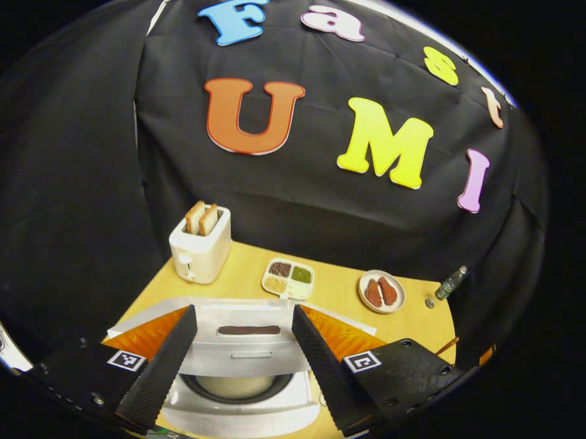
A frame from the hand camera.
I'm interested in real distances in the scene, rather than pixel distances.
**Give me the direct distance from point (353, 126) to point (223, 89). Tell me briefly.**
Somewhere around 0.420 meters.

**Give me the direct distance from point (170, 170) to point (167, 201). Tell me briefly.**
Somewhere around 0.148 meters.

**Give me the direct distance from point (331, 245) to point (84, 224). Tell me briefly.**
Somewhere around 0.889 meters.

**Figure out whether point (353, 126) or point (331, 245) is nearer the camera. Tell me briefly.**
It looks like point (353, 126) is nearer.

